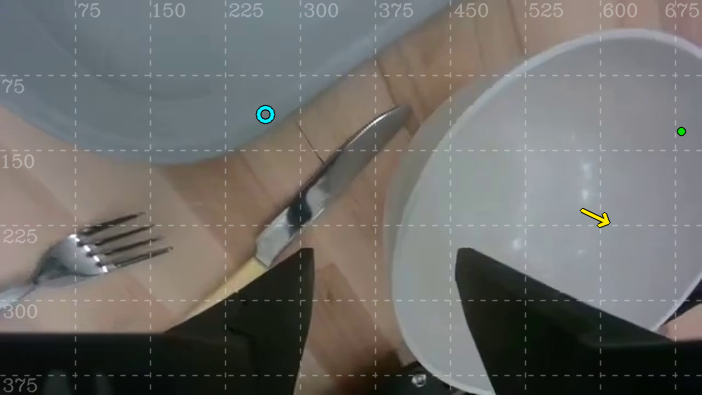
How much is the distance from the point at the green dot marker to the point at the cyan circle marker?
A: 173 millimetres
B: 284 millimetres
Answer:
A: 173 millimetres
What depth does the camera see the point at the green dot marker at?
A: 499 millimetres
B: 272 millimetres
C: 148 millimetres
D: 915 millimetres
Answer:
C: 148 millimetres
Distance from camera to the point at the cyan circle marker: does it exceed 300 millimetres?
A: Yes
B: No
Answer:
B: No
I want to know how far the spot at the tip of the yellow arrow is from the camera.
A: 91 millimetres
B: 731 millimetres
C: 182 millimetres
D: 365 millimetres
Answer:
C: 182 millimetres
